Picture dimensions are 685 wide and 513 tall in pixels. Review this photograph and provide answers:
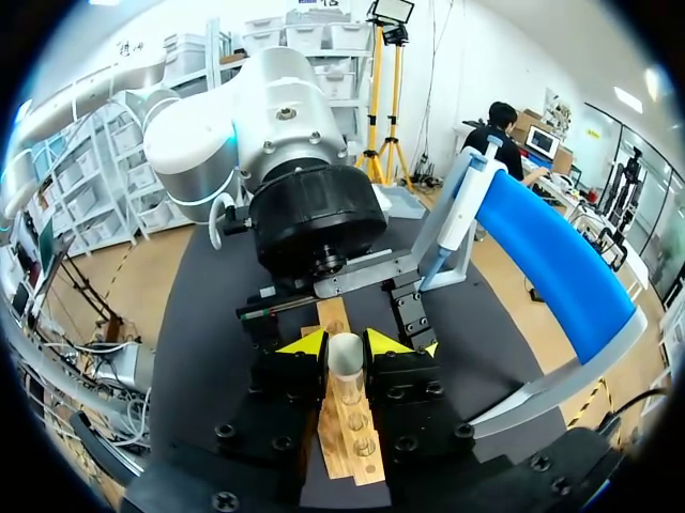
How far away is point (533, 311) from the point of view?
3.813 feet

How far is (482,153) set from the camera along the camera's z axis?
1273mm

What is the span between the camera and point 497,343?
31.3 centimetres

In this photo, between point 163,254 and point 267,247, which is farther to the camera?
point 163,254

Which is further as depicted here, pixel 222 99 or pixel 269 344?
pixel 222 99

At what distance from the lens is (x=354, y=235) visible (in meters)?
0.10

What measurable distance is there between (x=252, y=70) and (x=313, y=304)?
1.197 ft

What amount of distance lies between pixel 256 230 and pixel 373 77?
167.4 cm

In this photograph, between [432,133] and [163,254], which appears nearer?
[163,254]

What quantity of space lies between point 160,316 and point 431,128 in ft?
10.26

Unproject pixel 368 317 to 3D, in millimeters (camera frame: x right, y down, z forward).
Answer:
(37, 116, 372)

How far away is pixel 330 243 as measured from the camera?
10.3cm

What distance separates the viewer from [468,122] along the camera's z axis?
71.15 inches

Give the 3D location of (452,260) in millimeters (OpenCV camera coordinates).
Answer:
(238, 24, 473)

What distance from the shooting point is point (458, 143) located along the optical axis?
83.16 inches

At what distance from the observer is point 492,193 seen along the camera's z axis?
212mm

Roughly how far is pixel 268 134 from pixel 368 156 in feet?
5.41
